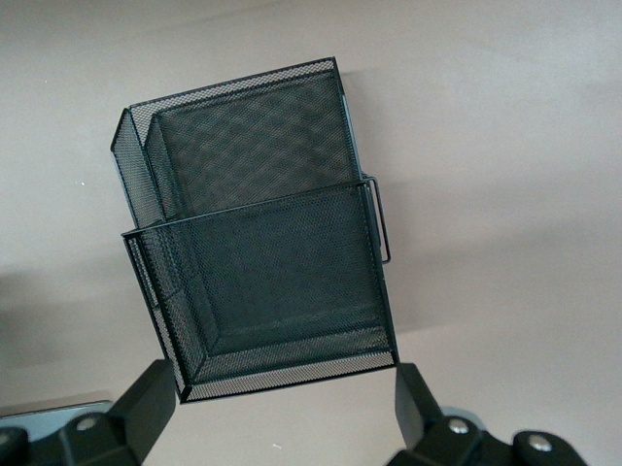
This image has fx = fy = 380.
[request] How far does point (62, 193) sit from point (285, 373) in millimeters? Just the number.
[reply] 399
[request] Point (285, 373) — depth in millimeters? Just the number.
[reply] 419
[request] How much further from the lens than point (114, 146) is point (525, 216) in millimeters? Just the number.
[reply] 123
[request] From the camera, how far is point (364, 306) in millimeters? Just the number.
[reply] 532
[request] Tell me the distance between point (525, 216) and point (470, 399). Answer in millimeters. Just the number.
[reply] 287
[request] Camera distance of point (62, 193) in millimeters? Just the number.
[reply] 524
[request] Please determine how far apart point (393, 30) and point (114, 146) are. Answer in millimeters. Just the number.
[reply] 354
